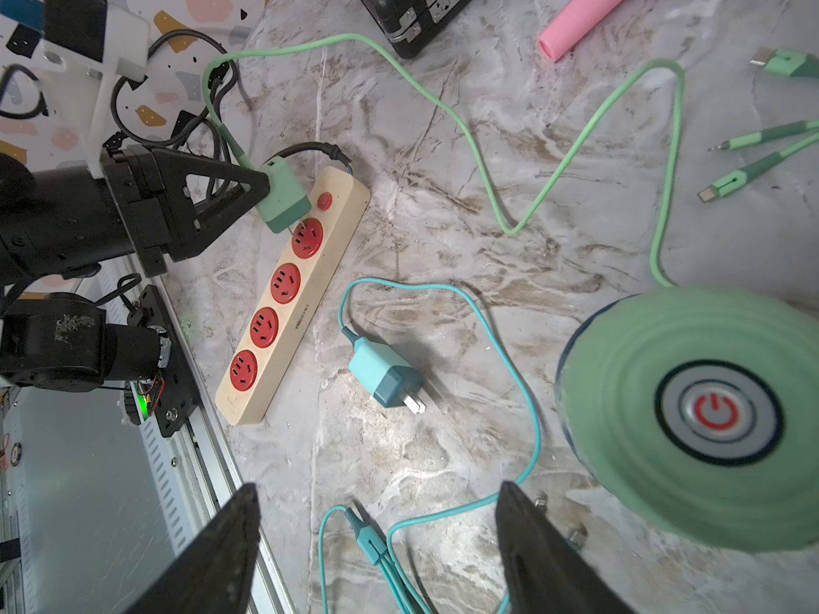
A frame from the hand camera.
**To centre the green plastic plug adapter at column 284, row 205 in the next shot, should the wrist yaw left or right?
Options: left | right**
left

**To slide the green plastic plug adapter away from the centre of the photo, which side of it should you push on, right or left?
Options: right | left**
right

